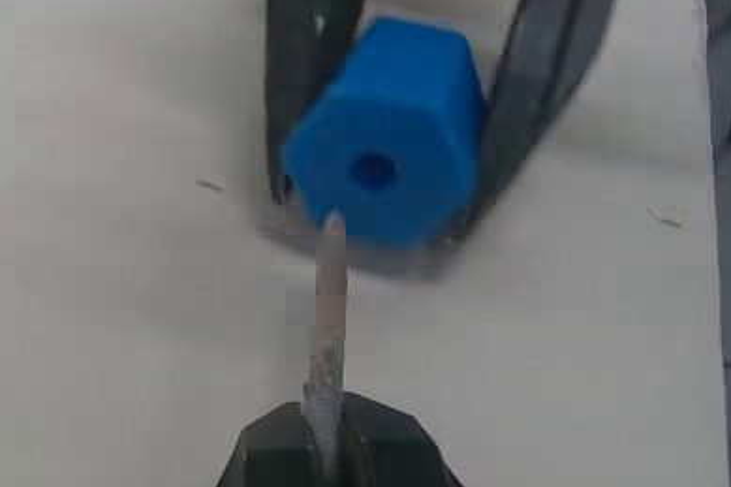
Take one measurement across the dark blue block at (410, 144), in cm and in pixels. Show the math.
True span ≈ 3.1 cm
Edges: (329, 87), (475, 190)
Span in pixels = √((475 - 329)² + (190 - 87)²) = 179 px
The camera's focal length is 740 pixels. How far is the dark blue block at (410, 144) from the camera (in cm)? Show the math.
Distance = focal length × true span / span in pixels = 740 × 3.1 / 179 = 12.8 cm
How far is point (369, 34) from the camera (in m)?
0.14
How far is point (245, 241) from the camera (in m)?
0.15
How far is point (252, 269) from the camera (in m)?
0.14
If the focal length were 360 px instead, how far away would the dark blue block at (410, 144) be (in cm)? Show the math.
Distance = focal length × true span / span in pixels = 360 × 3.1 / 179 = 6.2 cm
